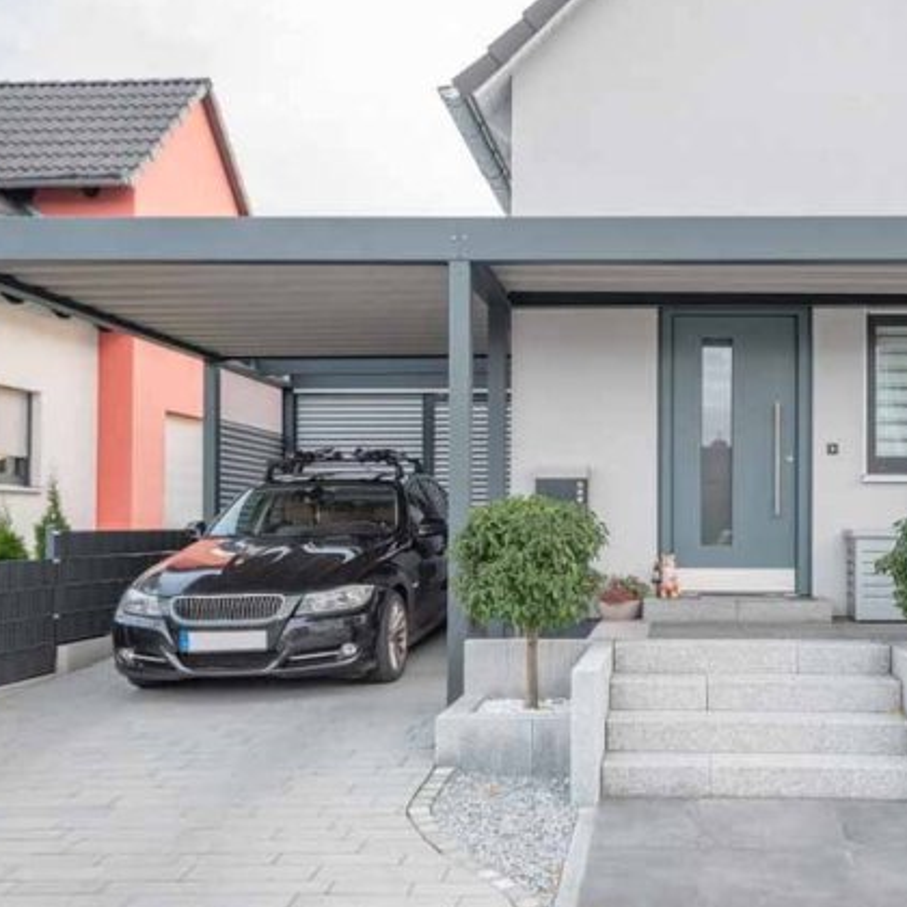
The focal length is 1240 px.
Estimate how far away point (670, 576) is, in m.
9.688
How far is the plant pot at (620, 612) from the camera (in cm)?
918.0
